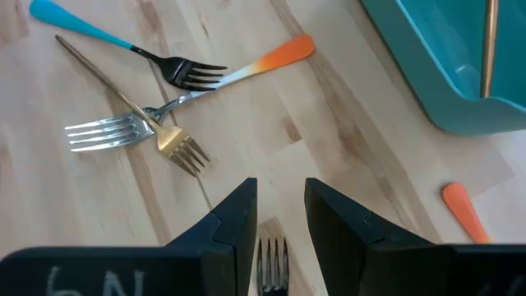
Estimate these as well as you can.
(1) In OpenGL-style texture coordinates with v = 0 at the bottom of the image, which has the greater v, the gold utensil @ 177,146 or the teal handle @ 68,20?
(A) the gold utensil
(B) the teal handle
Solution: (B) the teal handle
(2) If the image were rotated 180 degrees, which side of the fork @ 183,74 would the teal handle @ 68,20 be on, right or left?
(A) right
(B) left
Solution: (A) right
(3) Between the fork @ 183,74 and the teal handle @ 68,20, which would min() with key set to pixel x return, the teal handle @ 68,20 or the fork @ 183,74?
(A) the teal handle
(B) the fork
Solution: (A) the teal handle
